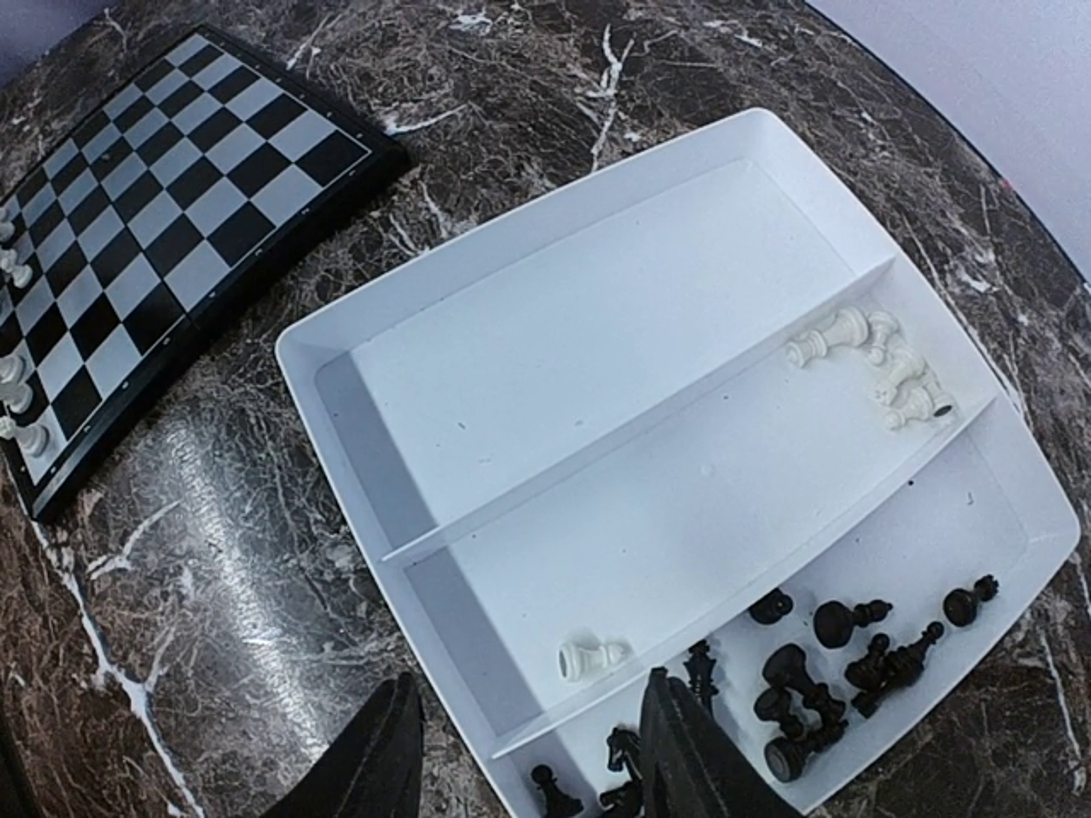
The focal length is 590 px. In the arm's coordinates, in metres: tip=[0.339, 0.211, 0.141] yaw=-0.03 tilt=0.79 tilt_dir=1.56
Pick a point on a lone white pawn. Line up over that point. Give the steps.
Lone white pawn: pixel (594, 653)
Spot straight below the gripper: (539, 655)
Error right in the image: about 0.020 m
Error up in the image: about 0.001 m
Image right, in the arm's axes = (cos(yaw), sin(yaw)) = (cos(-0.03), sin(-0.03)) = (1.000, -0.030)
Image up, in the arm's axes = (-sin(yaw), cos(yaw)) = (0.030, 1.000)
Move = error right * image right + error up * image up = 0.020 * (1.000, -0.030) + 0.001 * (0.030, 1.000) = (0.020, 0.000) m
Target = tip + move = (0.339, 0.211) + (0.020, 0.000) = (0.359, 0.211) m
Distance to move = sqrt(0.020^2 + 0.000^2) = 0.02000 m
Lined up before the move (within 0.02 m)? 0.02000 >= 0.02, so no
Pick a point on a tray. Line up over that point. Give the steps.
Tray: pixel (565, 358)
Spot straight below the gripper: (539, 655)
Error right in the image: about 0.011 m
Error up in the image: about 0.124 m
Image right, in the arm's axes = (cos(yaw), sin(yaw)) = (cos(-0.03), sin(-0.03)) = (1.000, -0.030)
Image up, in the arm's axes = (-sin(yaw), cos(yaw)) = (0.030, 1.000)
Move = error right * image right + error up * image up = 0.011 * (1.000, -0.030) + 0.124 * (0.030, 1.000) = (0.015, 0.124) m
Target = tip + move = (0.339, 0.211) + (0.015, 0.124) = (0.354, 0.335) m
Distance to move = sqrt(0.015^2 + 0.124^2) = 0.125 m
Lined up before the move (within 0.02 m)? 0.125 >= 0.02, so no
